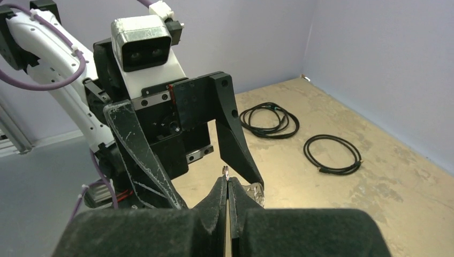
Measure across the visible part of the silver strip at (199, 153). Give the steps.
Real size ~ 3.5 cm
Opposite edges: (187, 159), (213, 147)
Size in pixels = sqrt((213 - 187)**2 + (159 - 147)**2) = 29 px
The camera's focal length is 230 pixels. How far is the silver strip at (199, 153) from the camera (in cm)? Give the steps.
Depth = focal length * real size / size in pixels = 230 * 3.5 / 29 = 27.8 cm
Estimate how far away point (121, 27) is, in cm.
17.4
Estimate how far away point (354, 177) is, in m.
0.595
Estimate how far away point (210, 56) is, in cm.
79.3
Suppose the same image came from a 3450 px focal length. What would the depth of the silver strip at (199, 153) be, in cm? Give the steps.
Depth = focal length * real size / size in pixels = 3450 * 3.5 / 29 = 416.4 cm
